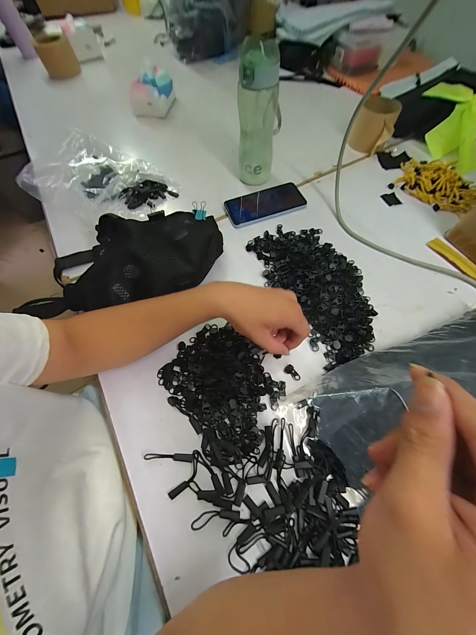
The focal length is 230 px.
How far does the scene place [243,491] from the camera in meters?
0.28

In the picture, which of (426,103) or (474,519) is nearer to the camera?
(474,519)

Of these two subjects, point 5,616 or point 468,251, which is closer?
point 5,616

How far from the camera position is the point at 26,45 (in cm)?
73.8

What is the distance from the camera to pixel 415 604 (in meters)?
0.09

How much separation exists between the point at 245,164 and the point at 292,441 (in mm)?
534

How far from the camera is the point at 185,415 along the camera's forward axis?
1.054 ft

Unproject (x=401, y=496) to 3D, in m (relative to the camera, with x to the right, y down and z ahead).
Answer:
(0.070, 0.076, 0.100)

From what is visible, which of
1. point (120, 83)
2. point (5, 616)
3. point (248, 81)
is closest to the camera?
point (5, 616)

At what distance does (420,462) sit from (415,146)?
739mm

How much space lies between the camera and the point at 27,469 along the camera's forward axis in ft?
0.88

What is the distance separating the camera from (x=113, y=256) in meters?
0.32

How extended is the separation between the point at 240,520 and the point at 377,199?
1.979 ft

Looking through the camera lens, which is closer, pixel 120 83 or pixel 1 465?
pixel 1 465

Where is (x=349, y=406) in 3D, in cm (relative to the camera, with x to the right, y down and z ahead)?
(14.7, 11.7, 30.8)

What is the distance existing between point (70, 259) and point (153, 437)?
0.37 metres

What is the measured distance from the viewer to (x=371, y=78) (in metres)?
0.73

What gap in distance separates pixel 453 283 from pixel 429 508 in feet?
1.48

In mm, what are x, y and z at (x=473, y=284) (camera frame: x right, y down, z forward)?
(408, -57, 405)

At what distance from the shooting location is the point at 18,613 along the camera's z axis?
0.629ft

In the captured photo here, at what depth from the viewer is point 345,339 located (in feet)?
1.16

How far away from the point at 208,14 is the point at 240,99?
1.819ft

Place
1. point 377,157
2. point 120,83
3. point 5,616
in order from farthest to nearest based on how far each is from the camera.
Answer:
point 120,83 → point 377,157 → point 5,616
